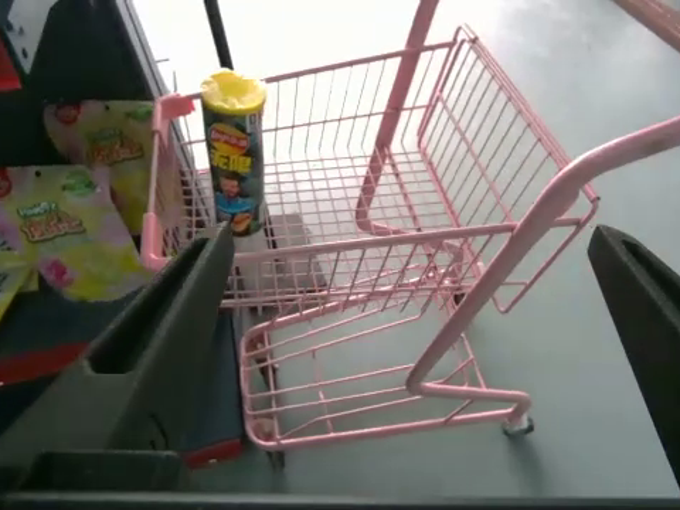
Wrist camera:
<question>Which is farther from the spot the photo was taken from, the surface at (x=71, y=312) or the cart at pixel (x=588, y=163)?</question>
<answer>surface at (x=71, y=312)</answer>
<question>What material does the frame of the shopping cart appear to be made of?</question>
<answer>Painted metal wire and tubing</answer>
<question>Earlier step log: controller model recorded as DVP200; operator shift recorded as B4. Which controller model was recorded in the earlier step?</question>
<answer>The recorded controller model was DVP200.</answer>
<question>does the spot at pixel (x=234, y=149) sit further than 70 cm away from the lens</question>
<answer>No.</answer>
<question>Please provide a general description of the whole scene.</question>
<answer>A pink wire shopping cart with an upper basket and a lower rack stands on a smooth, pale floor. A dark cylindrical container with a yellow top is at the left end of the upper basket, and colorful snack-style bags rest on a dark surface to the left. Dark gripper parts are visible along the edges of the view.</answer>
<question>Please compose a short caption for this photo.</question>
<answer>A gripper's view of a yellow-topped canister at a small pink shopping cart beside a display of colorful bags.</answer>
